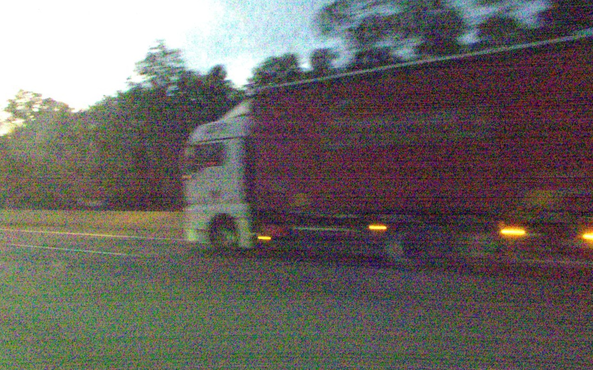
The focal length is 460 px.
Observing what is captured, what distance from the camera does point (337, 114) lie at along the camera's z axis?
398 inches

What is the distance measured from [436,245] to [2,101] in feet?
221

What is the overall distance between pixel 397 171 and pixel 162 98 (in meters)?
46.0

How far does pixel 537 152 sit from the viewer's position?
26.5ft

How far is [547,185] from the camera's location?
26.2 feet

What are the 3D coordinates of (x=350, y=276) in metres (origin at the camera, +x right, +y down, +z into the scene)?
(1.01, 1.63, 8.56)

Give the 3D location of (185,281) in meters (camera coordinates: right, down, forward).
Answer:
(-1.95, 1.64, 8.07)

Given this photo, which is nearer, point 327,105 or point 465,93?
point 465,93

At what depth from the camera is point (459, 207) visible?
28.6 ft

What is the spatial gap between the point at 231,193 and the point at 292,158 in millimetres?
2069

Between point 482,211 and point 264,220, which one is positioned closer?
point 482,211

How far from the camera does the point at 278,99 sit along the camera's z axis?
38.5 ft

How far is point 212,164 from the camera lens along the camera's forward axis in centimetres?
1177

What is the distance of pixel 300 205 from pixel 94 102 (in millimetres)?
66766

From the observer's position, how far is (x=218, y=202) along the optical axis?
12.1 m

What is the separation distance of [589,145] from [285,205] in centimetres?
631

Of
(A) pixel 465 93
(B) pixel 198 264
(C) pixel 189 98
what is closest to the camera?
(A) pixel 465 93

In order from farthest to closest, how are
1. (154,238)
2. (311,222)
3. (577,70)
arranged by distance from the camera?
(154,238) → (311,222) → (577,70)

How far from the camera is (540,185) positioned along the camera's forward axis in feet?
26.4

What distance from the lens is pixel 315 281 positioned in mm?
8022

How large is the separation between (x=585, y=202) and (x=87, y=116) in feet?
232

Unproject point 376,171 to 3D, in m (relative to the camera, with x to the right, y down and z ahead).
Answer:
(1.65, -0.27, 9.62)

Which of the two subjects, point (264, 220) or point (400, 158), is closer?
point (400, 158)
